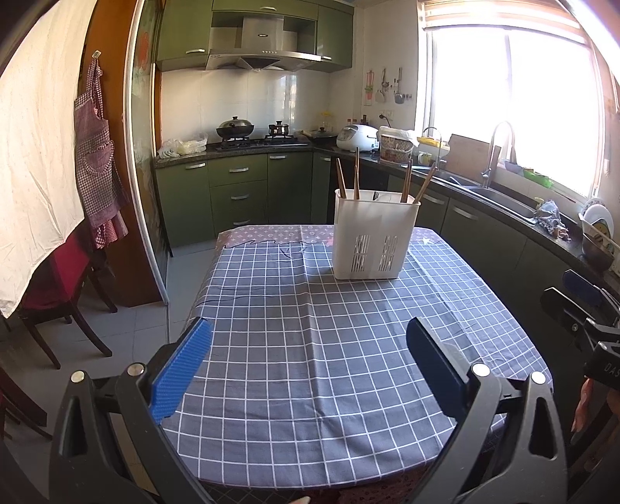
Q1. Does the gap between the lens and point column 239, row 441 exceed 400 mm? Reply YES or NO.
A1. NO

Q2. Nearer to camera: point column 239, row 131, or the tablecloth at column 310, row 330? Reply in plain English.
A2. The tablecloth at column 310, row 330, it seems.

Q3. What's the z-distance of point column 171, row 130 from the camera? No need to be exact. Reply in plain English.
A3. It's roughly 1675 mm from the lens.

